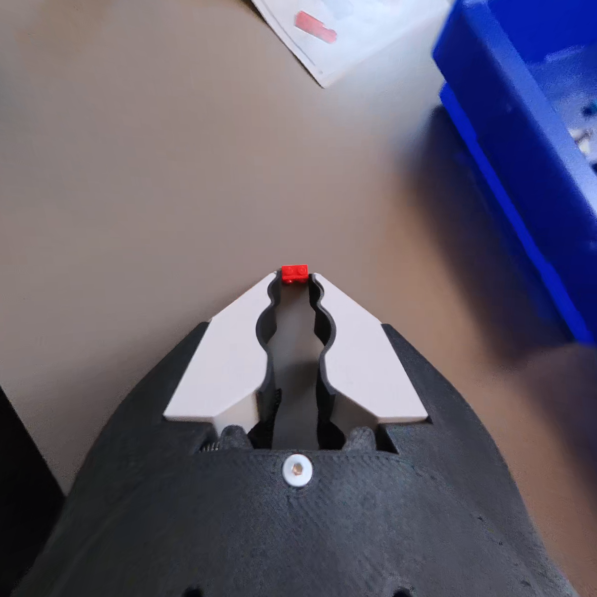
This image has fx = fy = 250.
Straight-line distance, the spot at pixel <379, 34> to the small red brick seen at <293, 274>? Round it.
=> Approximately 20 centimeters.
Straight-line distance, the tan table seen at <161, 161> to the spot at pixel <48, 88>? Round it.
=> Approximately 10 centimeters.
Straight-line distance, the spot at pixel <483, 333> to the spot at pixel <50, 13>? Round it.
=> Approximately 37 centimeters.
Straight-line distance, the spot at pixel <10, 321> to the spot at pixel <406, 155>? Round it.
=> Approximately 27 centimeters.
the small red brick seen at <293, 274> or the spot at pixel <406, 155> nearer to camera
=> Should be the small red brick seen at <293, 274>.
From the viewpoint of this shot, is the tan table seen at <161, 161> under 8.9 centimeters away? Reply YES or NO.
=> NO
